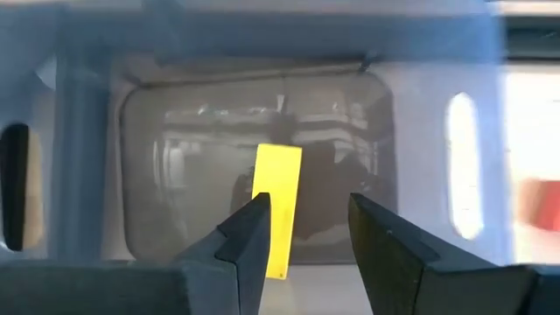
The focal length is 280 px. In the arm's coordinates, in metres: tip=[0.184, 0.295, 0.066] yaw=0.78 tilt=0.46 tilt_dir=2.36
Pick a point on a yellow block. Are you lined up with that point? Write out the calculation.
Yellow block: pixel (278, 206)
Where the gripper would land: (299, 203)
Error right in the image ≈ -0.013 m
Error up in the image ≈ -0.001 m
Image right, in the arm's axes = (cos(yaw), sin(yaw)) = (cos(0.78), sin(0.78)) = (0.711, 0.703)
Image up, in the arm's axes = (-sin(yaw), cos(yaw)) = (-0.703, 0.711)
Move = error right * image right + error up * image up = -0.013 * (0.711, 0.703) + (-0.001) * (-0.703, 0.711) = (-0.009, -0.010) m
Goal = tip + move = (0.184, 0.295) + (-0.009, -0.010) = (0.175, 0.285) m
Distance to move = sqrt((-0.009)^2 + (-0.010)^2) = 0.013 m
Lined up (within 0.02 m)? 0.013 < 0.02, so yes
